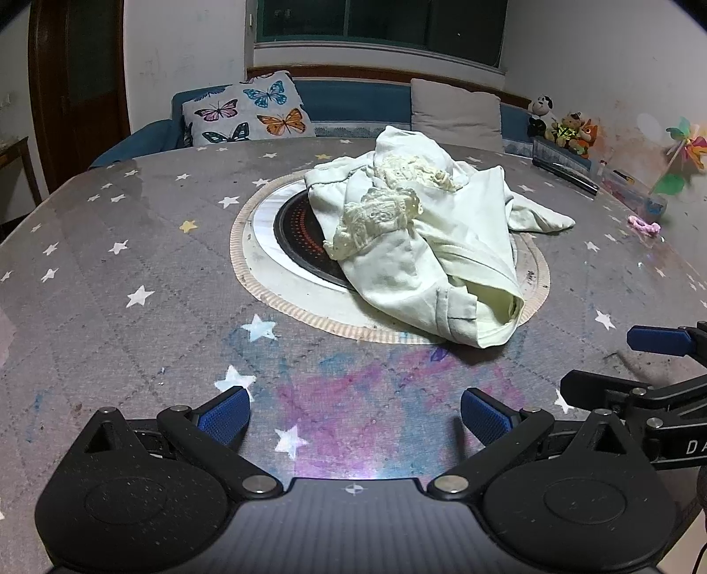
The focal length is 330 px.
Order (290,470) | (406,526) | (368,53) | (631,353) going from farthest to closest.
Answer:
(368,53) > (631,353) > (290,470) > (406,526)

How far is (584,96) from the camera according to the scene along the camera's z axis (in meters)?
1.360

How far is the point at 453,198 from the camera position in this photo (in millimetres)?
323

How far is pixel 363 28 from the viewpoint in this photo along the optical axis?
1.838 metres

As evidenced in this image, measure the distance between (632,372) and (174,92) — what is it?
7.293 ft

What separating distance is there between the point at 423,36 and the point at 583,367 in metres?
2.872

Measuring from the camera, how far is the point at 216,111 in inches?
49.79

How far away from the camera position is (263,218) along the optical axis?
0.301 meters

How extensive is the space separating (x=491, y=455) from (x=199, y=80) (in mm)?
2134

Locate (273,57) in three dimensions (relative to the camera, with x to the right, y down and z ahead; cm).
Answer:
(-58.3, -180.5, 177.6)

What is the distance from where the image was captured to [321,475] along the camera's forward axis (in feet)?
0.436

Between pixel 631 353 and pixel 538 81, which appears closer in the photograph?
pixel 631 353

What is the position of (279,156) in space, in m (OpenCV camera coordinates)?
(-0.113, -0.230, 0.445)

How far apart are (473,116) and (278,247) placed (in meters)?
1.857

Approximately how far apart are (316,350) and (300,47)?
2.488 meters

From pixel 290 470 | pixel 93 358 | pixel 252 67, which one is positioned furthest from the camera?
pixel 252 67

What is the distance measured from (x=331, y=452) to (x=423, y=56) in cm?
272.6

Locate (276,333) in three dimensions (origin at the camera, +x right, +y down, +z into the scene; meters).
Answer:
(-0.047, 0.014, 0.192)

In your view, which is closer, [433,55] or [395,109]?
[395,109]

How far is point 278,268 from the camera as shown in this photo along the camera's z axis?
0.797 ft

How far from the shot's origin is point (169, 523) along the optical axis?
42 millimetres

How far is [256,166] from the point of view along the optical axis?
411mm

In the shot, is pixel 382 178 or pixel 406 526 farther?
pixel 382 178
